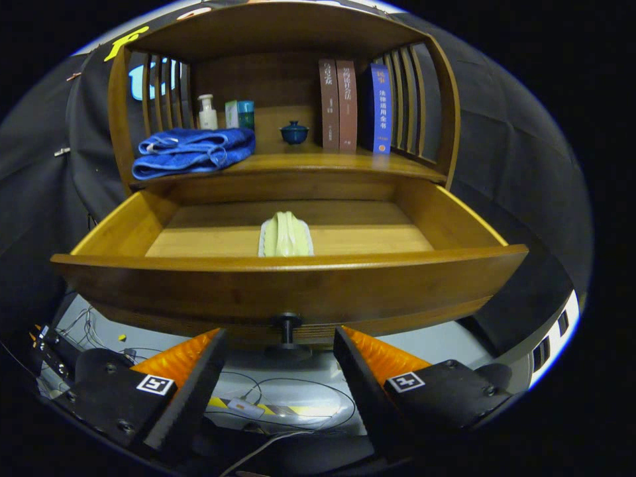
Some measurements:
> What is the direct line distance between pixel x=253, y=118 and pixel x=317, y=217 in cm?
31.5 cm.
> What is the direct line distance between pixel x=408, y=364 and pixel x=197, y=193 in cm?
47.0 cm.
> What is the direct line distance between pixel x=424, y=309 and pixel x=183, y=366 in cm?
20.5 cm.
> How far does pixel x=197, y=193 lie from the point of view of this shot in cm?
39.7 cm.
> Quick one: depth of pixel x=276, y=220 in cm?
30.5 cm.
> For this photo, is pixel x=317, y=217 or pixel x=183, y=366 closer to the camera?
Pixel x=183, y=366.
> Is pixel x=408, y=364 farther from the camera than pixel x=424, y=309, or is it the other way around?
Pixel x=424, y=309.
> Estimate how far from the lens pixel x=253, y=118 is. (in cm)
41.9 cm.
